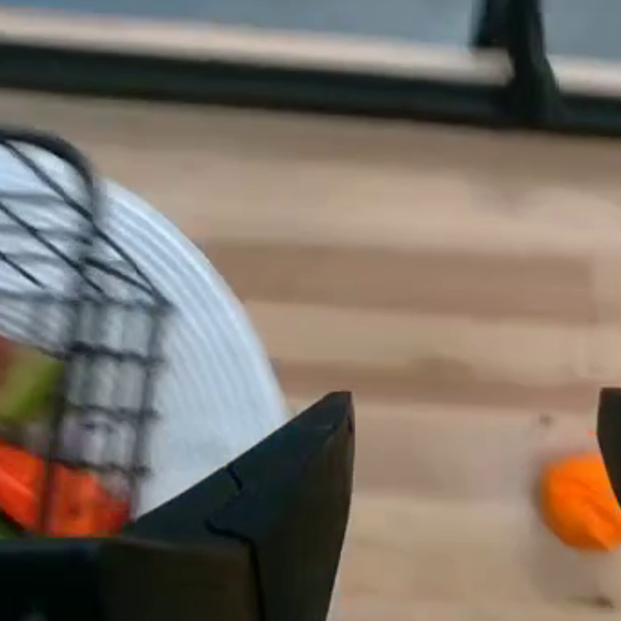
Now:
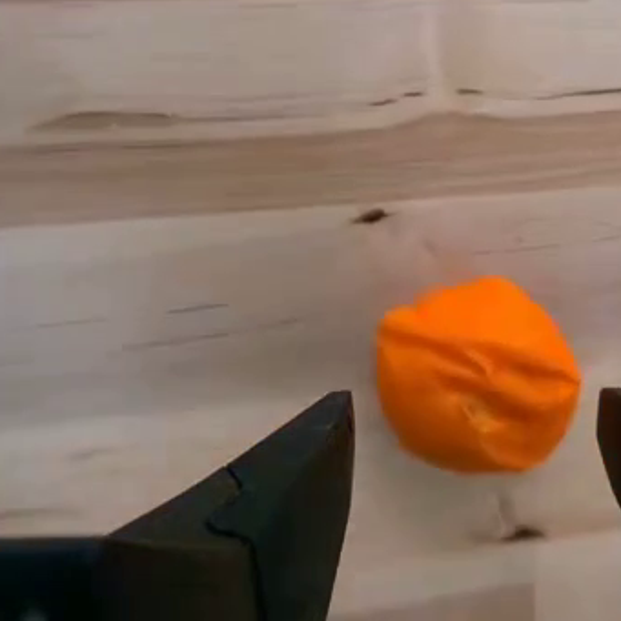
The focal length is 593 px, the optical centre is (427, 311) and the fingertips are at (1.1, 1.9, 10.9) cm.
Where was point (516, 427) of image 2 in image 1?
[607, 525]
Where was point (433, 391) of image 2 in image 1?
[575, 505]
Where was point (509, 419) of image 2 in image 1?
[604, 520]
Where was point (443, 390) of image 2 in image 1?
[579, 504]
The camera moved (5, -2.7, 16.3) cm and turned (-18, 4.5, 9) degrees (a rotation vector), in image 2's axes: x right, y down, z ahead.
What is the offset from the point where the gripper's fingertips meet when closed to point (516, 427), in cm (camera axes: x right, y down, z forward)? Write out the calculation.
Match in image 1: (607, 525)
Lens distortion: small
Corrected for the turn = (607, 525) rotated by (18, -4.5, -9) degrees = (564, 304)
Shift in y = 304 - 427 = -123 px
Pixels from centre = 304 - 311 = -7 px
Depth = (focal length · move down - pixels from centre · move ahead) / shift = (593 · (-2.7) - (-7) · 16.3) / (-123) = (-1601.1 - (-114.1)) / (-123) = -1487 / (-123) = 12.1 cm
Right of the camera = (x - centre x) · depth / focal length = (516 - 427) · 12.1 / 593 = 1.8 cm
Down from the camera = (y - centre y) · depth / focal length = (427 - 311) · 12.1 / 593 = 2.4 cm
Offset = (right, down, depth) - fingertips = (1.8, 2.4, 12.1) - (1.1, 1.9, 10.9) = (0.7, 0.5, 1.2) cm
If I closed now, would that point be between the fingertips? maybe
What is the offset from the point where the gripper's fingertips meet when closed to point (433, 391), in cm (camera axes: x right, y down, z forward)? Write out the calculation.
Match in image 1: (575, 505)
Lens distortion: small
Corrected for the turn = (575, 505) rotated by (18, -4.5, -9) degrees = (533, 291)
Shift in x = 533 - 433 = 100 px
Pixels from centre = 533 - 427 = 106 px
Depth = (focal length · move right - pixels from centre · move ahead) / shift = (593 · 5 - 106 · 16.3) / 100 = (2965 - 1727.8) / 100 = 1237.2 / 100 = 12.4 cm
Right of the camera = (x - centre x) · depth / focal length = (433 - 427) · 12.4 / 593 = 0.1 cm
Down from the camera = (y - centre y) · depth / focal length = (391 - 311) · 12.4 / 593 = 1.7 cm
Offset = (right, down, depth) - fingertips = (0.1, 1.7, 12.4) - (1.1, 1.9, 10.9) = (-1.0, -0.2, 1.5) cm
If I closed now, would that point be between the fingertips? maybe
